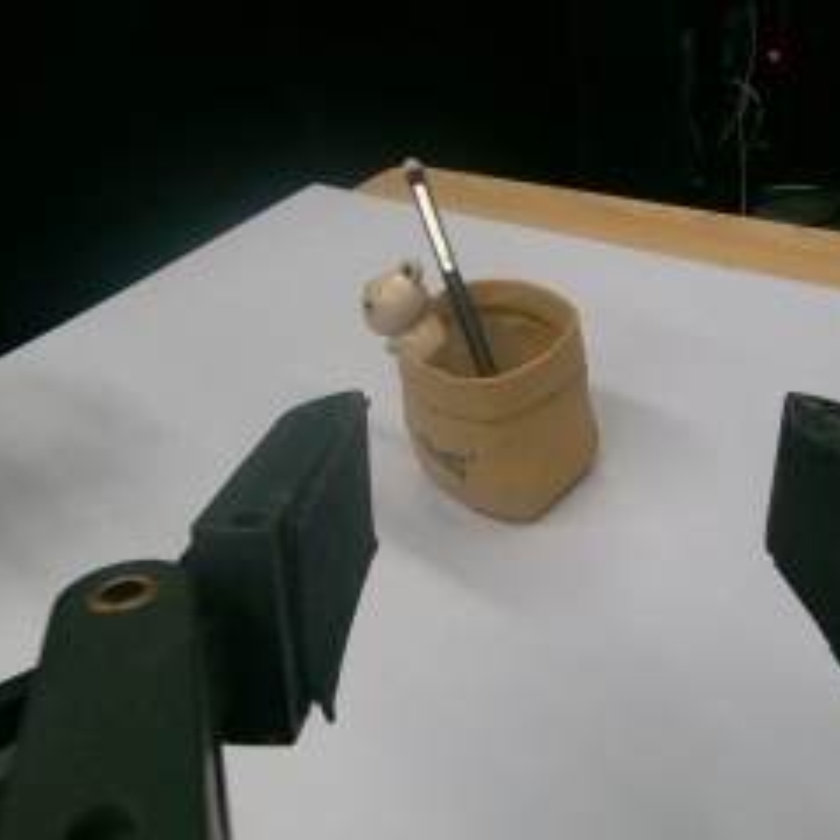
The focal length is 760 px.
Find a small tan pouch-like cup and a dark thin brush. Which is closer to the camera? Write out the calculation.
Small tan pouch-like cup: at (498, 421), depth ~ 28.5 cm
Dark thin brush: at (449, 271), depth ~ 32.3 cm
Compare the depths: 28.5 < 32.3
Closer to the camera: small tan pouch-like cup
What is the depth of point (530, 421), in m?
0.289
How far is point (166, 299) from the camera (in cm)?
55.5
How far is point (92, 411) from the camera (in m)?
0.454
